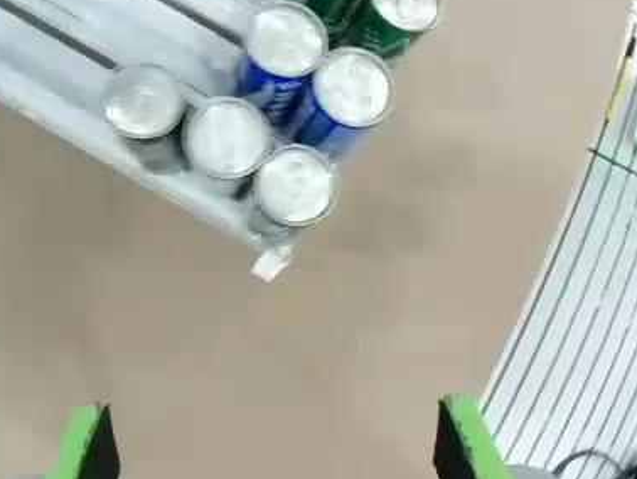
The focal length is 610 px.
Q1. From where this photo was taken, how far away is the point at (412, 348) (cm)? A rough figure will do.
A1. Roughly 52 cm.

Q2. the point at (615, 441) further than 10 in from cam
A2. Yep.

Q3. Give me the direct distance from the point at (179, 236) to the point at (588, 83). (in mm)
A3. Roughly 438 mm.

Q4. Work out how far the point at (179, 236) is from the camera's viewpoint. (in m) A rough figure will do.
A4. Roughly 0.49 m.

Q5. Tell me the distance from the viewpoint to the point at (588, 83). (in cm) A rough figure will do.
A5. Roughly 58 cm.

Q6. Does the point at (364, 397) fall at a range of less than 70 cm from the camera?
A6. Yep.

